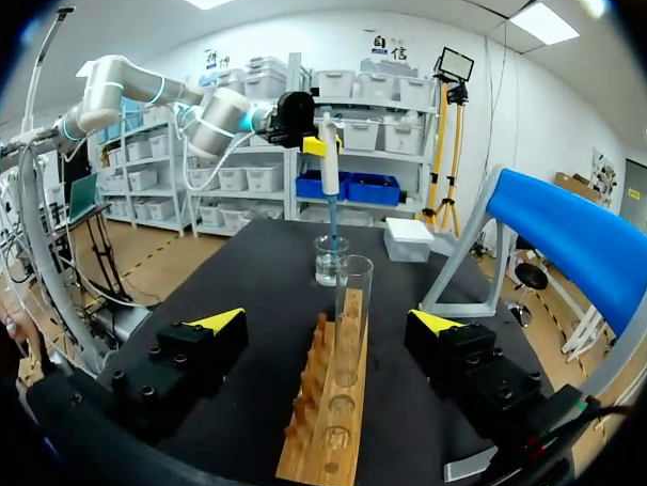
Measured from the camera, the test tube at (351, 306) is 131 millimetres away.
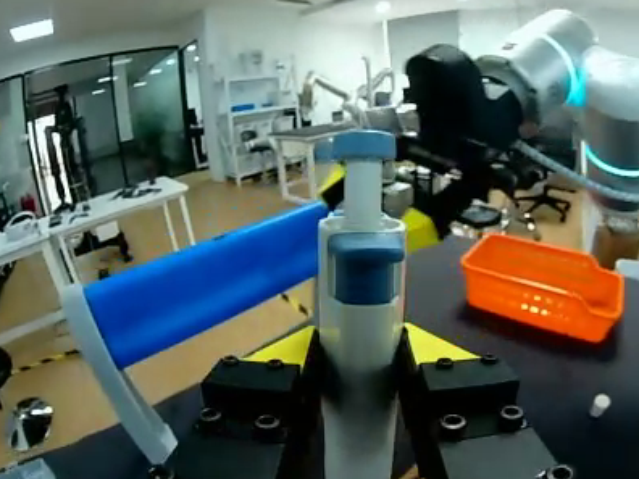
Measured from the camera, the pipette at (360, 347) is 113 millimetres away.
